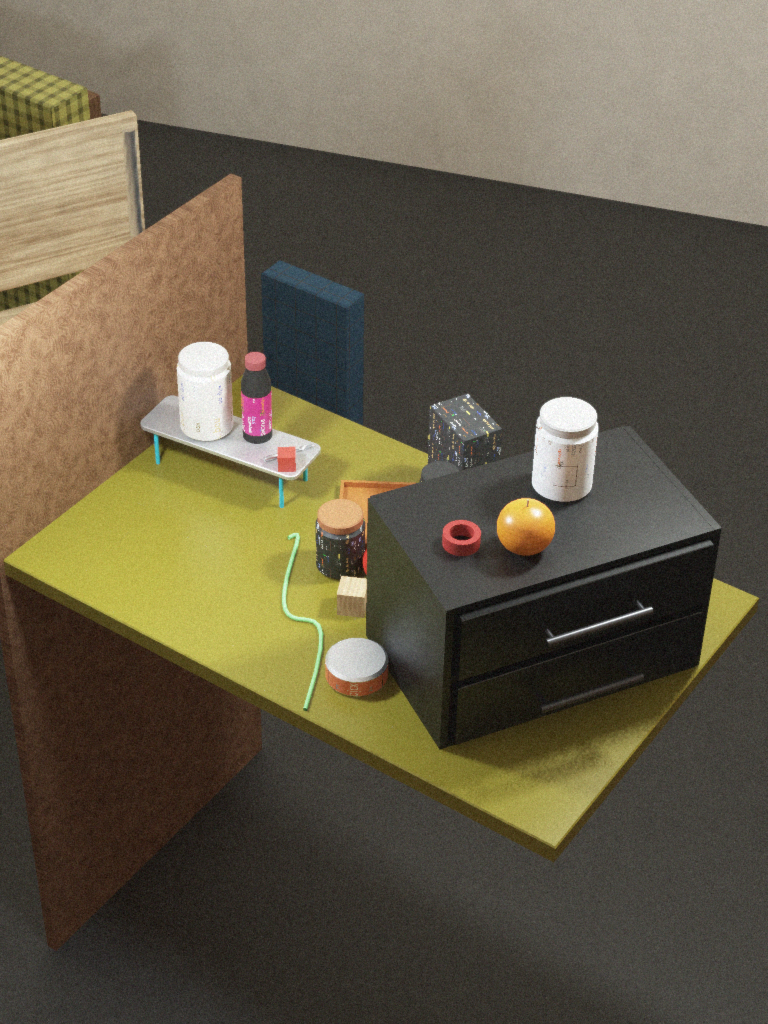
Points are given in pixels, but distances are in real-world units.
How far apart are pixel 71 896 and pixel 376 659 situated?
1.02 m

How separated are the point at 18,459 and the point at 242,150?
2935mm

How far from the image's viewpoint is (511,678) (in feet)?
8.16

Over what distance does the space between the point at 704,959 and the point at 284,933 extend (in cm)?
73.3

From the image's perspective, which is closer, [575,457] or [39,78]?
[575,457]

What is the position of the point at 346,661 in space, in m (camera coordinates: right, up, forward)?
(-0.050, -0.200, 2.607)

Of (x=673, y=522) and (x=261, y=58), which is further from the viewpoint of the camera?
(x=261, y=58)

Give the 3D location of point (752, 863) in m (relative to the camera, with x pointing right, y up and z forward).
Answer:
(0.672, -0.641, 3.547)

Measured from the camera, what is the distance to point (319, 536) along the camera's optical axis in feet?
9.01

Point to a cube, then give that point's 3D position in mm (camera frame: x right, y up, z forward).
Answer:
(351, 597), at (-45, -119, 2703)

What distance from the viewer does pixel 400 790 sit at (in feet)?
12.04

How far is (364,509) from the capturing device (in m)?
2.90

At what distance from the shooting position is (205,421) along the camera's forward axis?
113.46 inches

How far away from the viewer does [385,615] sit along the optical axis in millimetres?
2595

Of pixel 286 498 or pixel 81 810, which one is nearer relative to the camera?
pixel 286 498

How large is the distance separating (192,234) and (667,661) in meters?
0.95

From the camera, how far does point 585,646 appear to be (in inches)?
99.20

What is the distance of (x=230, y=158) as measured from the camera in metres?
5.48
